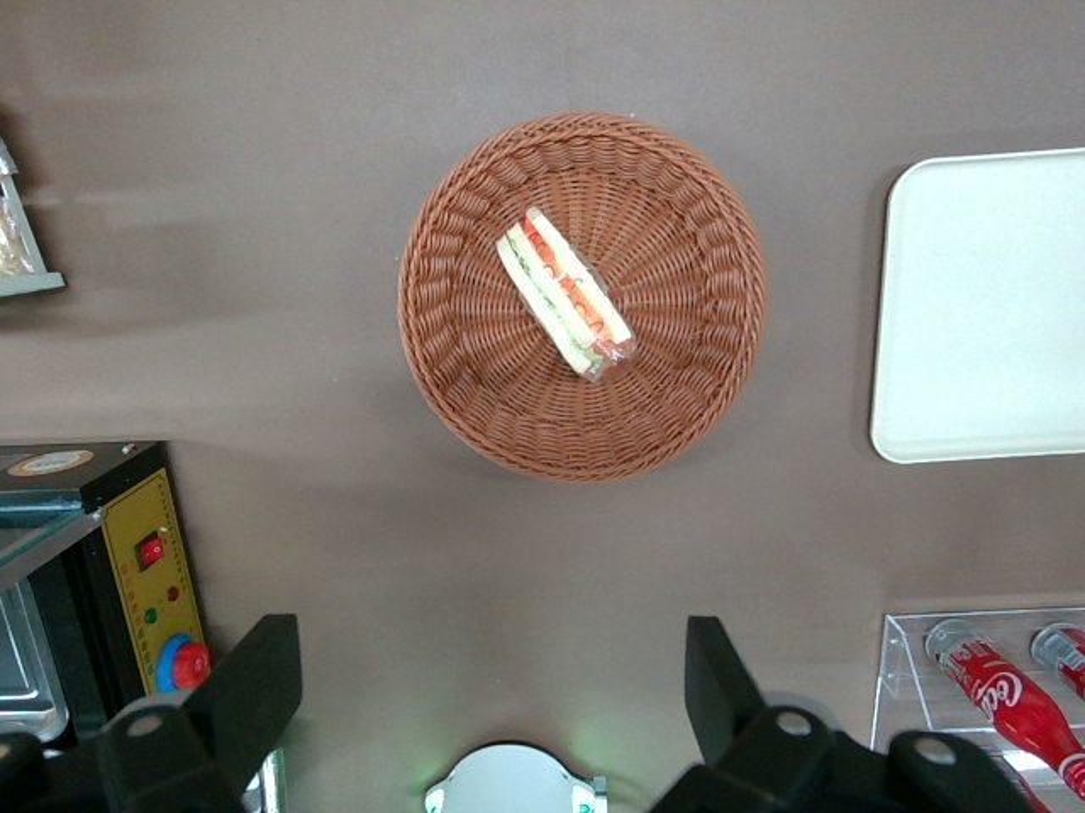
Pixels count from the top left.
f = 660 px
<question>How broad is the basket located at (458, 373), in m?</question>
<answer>0.290 m</answer>
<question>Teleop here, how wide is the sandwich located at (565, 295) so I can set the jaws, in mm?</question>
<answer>51 mm</answer>
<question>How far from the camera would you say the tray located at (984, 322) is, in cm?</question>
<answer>57.6 cm</answer>
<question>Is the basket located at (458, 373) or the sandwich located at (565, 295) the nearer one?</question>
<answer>the sandwich</answer>
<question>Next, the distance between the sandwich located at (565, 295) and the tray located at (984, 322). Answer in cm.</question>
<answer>38.4 cm</answer>
